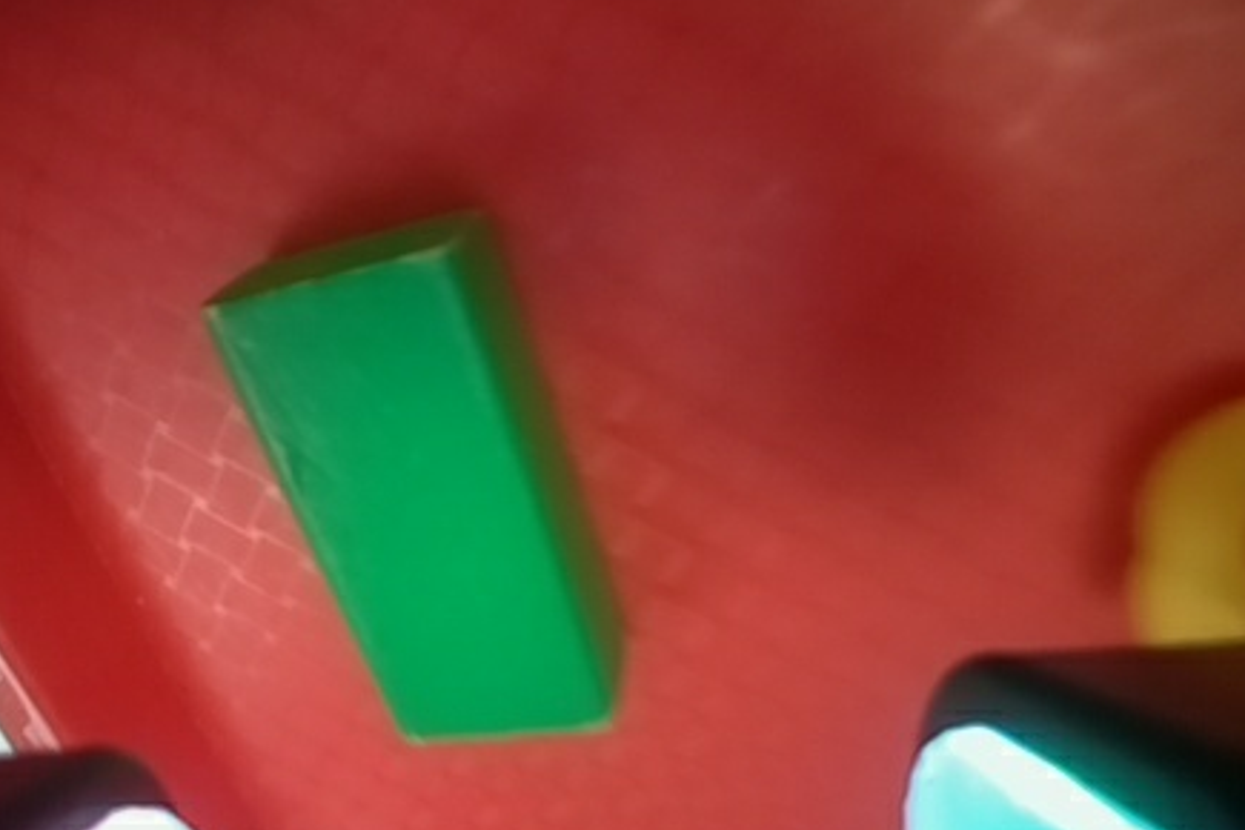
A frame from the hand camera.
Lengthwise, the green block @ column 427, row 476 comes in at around 0.062 metres.
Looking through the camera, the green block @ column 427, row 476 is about 0.101 metres away.
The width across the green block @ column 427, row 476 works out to 0.031 metres.
